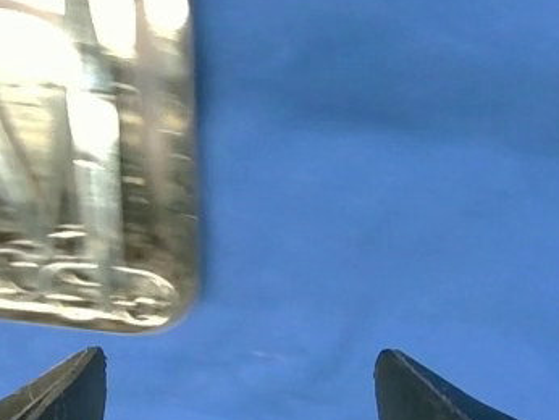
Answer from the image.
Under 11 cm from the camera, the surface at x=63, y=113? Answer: no
